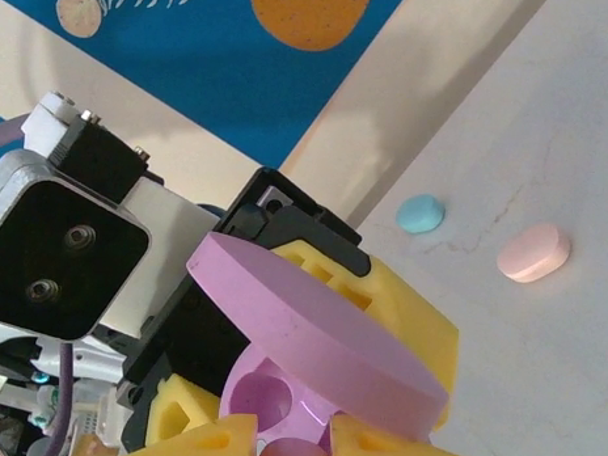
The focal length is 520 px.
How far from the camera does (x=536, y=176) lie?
51.5cm

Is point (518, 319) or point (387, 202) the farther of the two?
point (387, 202)

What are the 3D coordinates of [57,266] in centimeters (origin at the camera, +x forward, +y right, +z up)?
(13.3, -6.6, -1.0)

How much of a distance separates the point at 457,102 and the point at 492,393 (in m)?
0.432

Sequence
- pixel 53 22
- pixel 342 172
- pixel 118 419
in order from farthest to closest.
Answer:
1. pixel 118 419
2. pixel 342 172
3. pixel 53 22

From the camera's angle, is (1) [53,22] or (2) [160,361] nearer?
(2) [160,361]

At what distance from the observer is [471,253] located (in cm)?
53.3

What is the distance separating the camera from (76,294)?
0.457 feet

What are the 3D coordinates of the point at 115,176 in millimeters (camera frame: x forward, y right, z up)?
(146, -54, 15)

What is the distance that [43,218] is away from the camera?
5.01 inches

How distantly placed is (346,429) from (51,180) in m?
0.093

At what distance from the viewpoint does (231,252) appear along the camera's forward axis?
0.296 feet

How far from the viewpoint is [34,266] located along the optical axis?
130 millimetres

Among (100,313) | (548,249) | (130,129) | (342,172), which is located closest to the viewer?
(100,313)

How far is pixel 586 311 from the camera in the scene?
15.91 inches

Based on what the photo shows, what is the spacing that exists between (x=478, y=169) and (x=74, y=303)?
1.723 ft

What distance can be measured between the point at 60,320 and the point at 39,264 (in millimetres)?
19

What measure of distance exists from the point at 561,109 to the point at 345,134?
28.0cm

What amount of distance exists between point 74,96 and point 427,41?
1.501 ft

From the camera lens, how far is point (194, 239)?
0.587 ft

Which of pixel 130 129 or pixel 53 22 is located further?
pixel 130 129

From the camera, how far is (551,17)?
62.0 cm

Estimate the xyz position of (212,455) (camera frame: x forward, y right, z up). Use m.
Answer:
(0.072, -0.013, -0.033)
